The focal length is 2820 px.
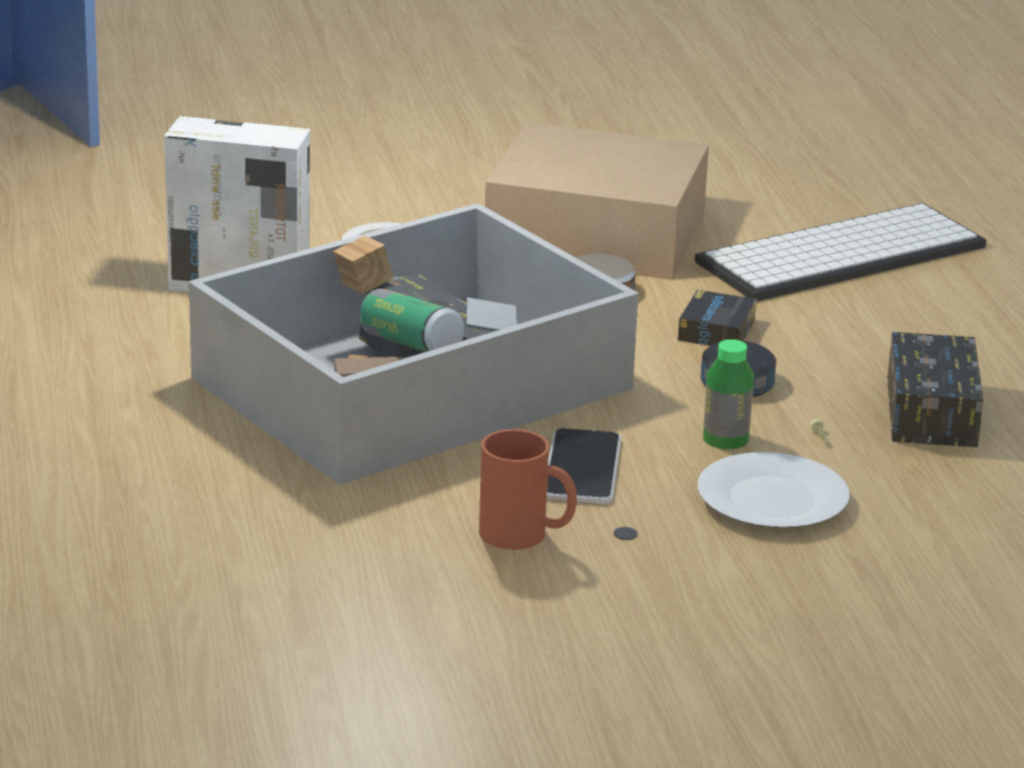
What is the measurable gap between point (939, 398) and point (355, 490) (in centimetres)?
64.6

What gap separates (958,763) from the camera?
2.551m

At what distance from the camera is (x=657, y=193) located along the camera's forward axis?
344.7 centimetres

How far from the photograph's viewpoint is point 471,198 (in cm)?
366.6

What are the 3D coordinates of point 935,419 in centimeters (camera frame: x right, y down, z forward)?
(46.3, 3.9, 308.3)

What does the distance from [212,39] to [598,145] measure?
829mm

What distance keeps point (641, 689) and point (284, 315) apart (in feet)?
2.564

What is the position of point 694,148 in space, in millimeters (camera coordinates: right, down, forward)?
(232, -299, 3581)

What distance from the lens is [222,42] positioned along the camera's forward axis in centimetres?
415.3

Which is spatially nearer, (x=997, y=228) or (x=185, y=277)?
(x=185, y=277)

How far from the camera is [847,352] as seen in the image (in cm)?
329.6

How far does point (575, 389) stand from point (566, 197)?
0.388m

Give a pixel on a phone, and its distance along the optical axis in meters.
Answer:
(584, 464), 3.015 meters

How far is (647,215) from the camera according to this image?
3430mm

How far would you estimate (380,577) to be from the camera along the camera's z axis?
2.809 meters

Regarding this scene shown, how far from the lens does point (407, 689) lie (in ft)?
8.631

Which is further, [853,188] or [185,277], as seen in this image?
[853,188]

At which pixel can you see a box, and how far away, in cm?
(233, 196), 331.6 cm

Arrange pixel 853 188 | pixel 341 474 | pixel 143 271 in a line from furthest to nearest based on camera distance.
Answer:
pixel 853 188, pixel 143 271, pixel 341 474
